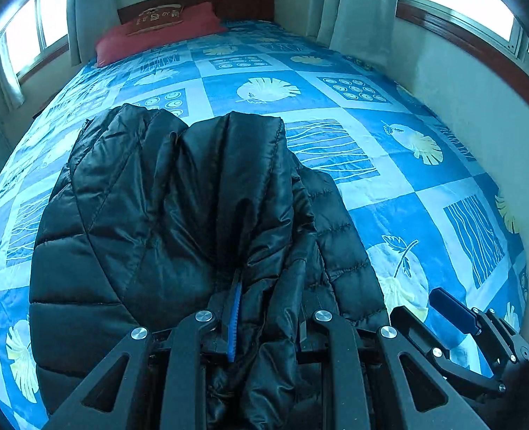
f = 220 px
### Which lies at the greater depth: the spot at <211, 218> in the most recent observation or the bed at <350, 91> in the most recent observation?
bed at <350, 91> in the most recent observation

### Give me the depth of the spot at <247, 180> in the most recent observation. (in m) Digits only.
0.130

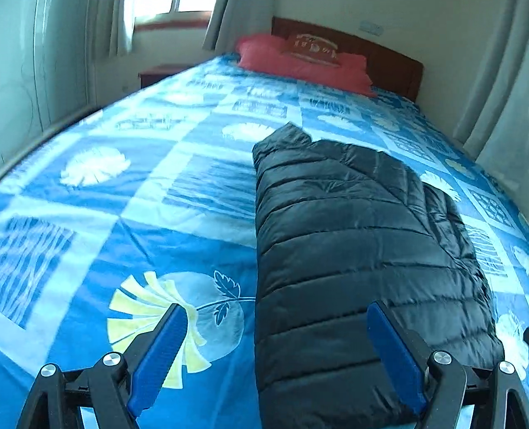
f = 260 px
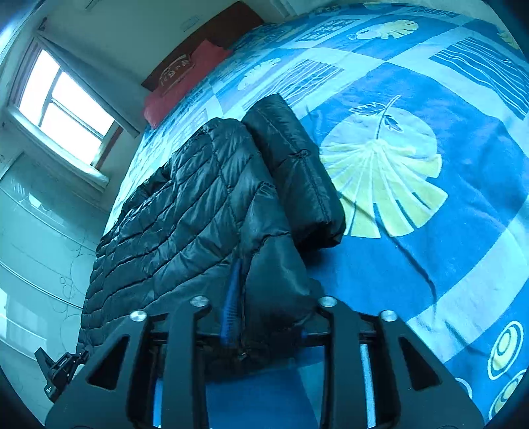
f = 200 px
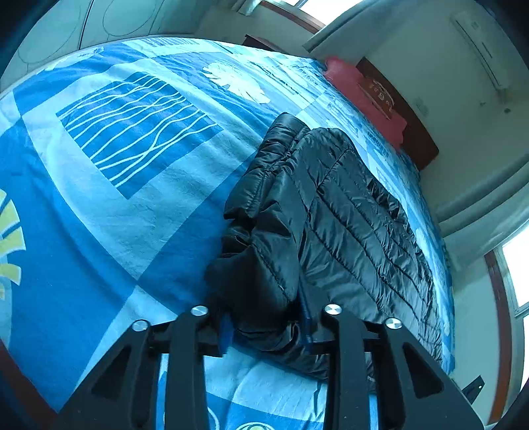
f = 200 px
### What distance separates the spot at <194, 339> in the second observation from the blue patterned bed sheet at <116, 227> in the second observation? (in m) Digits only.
0.164

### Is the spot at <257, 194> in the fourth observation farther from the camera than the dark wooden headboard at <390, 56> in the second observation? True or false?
false

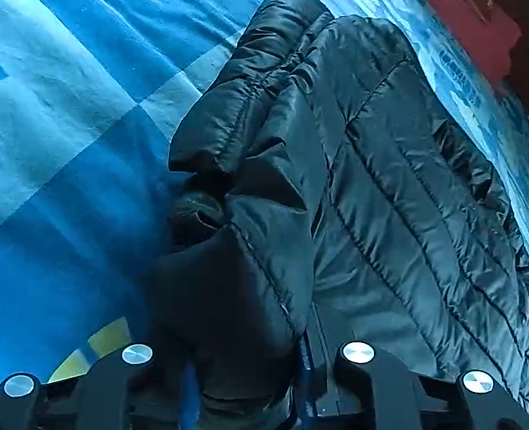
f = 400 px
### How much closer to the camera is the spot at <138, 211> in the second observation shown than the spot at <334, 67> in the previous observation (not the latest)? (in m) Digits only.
0.823

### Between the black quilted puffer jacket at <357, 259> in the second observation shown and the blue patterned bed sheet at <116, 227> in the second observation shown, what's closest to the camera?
black quilted puffer jacket

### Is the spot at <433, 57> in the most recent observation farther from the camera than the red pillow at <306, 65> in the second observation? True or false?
false

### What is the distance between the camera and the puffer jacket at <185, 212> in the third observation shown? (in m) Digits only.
0.188

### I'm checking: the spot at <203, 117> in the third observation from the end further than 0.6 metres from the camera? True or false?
false

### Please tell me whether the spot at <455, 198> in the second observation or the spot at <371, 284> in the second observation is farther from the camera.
spot at <455, 198> in the second observation

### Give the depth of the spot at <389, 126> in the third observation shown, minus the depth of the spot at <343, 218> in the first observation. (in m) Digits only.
-0.041

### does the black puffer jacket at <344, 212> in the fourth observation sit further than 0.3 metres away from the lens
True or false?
false

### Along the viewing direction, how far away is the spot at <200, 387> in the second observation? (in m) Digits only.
0.160

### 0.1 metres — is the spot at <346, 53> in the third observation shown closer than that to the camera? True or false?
false

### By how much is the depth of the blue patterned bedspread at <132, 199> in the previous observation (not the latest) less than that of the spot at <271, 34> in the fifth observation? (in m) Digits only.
0.047

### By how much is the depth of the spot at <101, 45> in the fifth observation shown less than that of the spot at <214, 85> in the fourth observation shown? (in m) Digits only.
0.091

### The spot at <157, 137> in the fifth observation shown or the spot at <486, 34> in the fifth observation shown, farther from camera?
spot at <486, 34> in the fifth observation shown

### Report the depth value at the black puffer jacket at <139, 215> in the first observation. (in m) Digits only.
0.150

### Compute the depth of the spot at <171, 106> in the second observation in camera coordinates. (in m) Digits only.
0.567

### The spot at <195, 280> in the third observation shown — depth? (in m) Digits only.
0.148

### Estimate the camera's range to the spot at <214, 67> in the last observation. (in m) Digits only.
0.204

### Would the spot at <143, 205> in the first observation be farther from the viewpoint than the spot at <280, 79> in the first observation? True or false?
false

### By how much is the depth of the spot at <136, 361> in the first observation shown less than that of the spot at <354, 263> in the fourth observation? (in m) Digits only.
0.118

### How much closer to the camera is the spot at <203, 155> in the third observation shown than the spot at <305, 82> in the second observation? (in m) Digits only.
0.944

